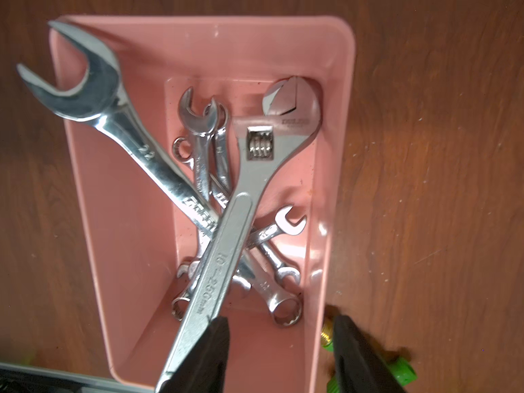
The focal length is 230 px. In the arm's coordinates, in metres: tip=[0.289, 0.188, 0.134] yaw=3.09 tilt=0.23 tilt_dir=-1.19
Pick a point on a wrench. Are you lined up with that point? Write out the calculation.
Wrench: at (274, 136)
Spot straight below the gripper: (299, 228)
Gap right in the image: about -0.018 m
Gap up in the image: about 0.074 m
Image right, in the arm's axes = (cos(yaw), sin(yaw)) = (cos(3.09), sin(3.09)) = (-0.999, 0.052)
Image up, in the arm's axes = (-sin(yaw), cos(yaw)) = (-0.052, -0.999)
Move = gap right * image right + gap up * image up = -0.018 * (-0.999, 0.052) + 0.074 * (-0.052, -0.999) = (0.014, -0.075) m
New position = tip + move = (0.289, 0.188) + (0.014, -0.075) = (0.303, 0.113) m
Length of the move = sqrt(0.014^2 + (-0.075)^2) = 0.076 m
Lined up (within 0.02 m)? 0.076 >= 0.02, so no
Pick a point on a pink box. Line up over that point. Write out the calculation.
Pink box: at (229, 55)
Spot straight below the gripper: (299, 228)
Gap right in the image: about -0.045 m
Gap up in the image: about 0.119 m
Image right, in the arm's axes = (cos(yaw), sin(yaw)) = (cos(3.09), sin(3.09)) = (-0.999, 0.052)
Image up, in the arm's axes = (-sin(yaw), cos(yaw)) = (-0.052, -0.999)
Move = gap right * image right + gap up * image up = -0.045 * (-0.999, 0.052) + 0.119 * (-0.052, -0.999) = (0.039, -0.121) m
New position = tip + move = (0.289, 0.188) + (0.039, -0.121) = (0.328, 0.067) m
Length of the move = sqrt(0.039^2 + (-0.121)^2) = 0.127 m
Lined up to begin with (within 0.02 m)? 0.127 >= 0.02, so no
